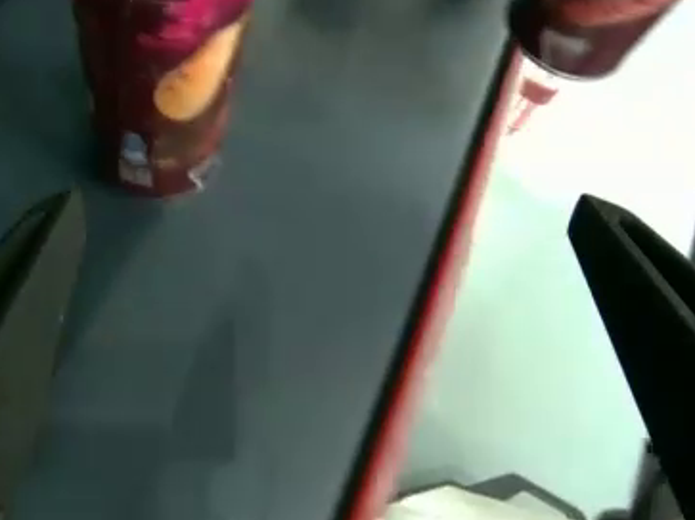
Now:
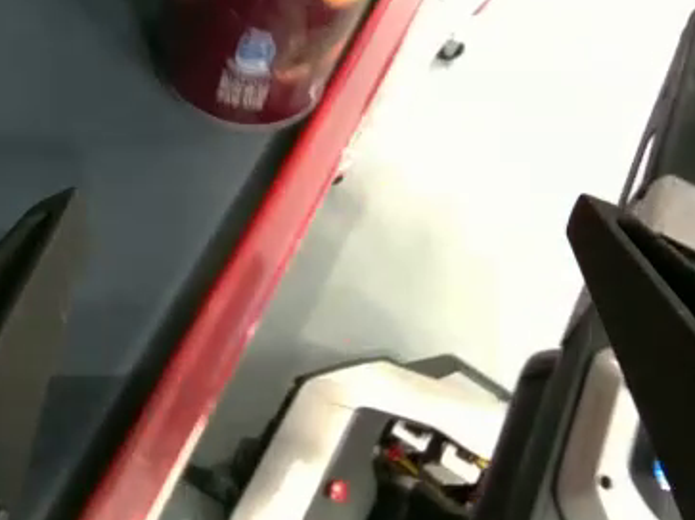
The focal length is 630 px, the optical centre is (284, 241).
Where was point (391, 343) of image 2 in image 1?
[456, 461]
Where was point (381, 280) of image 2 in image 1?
[437, 396]
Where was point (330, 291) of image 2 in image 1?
hidden
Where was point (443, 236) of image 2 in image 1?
[493, 347]
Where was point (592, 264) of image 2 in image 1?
on the gripper
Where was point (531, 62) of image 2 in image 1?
[560, 167]
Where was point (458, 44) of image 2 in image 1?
hidden
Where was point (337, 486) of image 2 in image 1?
out of view
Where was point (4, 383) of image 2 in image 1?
on the gripper
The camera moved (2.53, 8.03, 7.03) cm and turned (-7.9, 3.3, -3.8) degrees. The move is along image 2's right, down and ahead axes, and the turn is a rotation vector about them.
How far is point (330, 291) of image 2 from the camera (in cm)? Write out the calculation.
Same point in image 1: hidden, so can't triangulate
Depth by eye ≈ 124.9 cm
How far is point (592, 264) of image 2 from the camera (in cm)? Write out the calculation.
Same point in image 1: it moves with the camera, so can't triangulate
Depth by eye ≈ 12.1 cm
